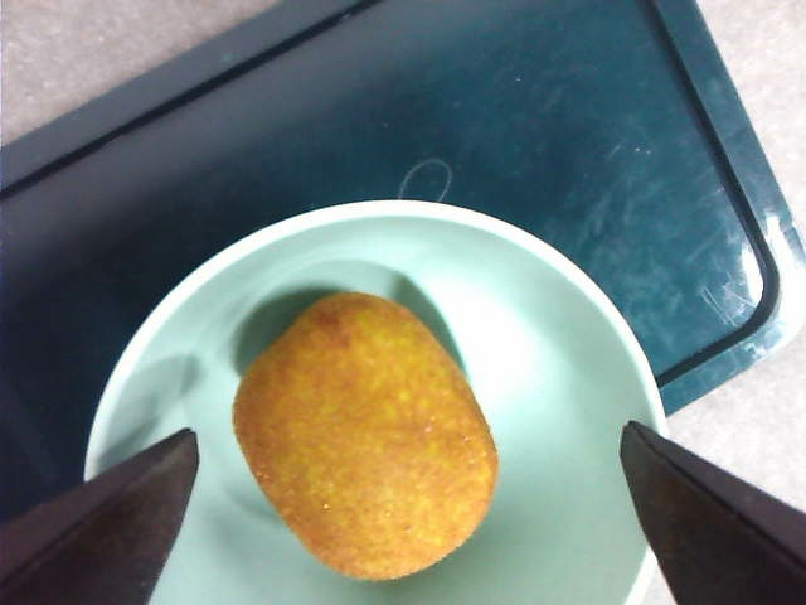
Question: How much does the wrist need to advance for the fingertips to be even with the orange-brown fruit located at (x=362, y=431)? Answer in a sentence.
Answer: Depth-wise, along the approach, the orange-brown fruit located at (x=362, y=431) lies in front of the fingers by 0.9 cm.

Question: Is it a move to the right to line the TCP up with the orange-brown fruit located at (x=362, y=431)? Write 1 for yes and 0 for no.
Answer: 0

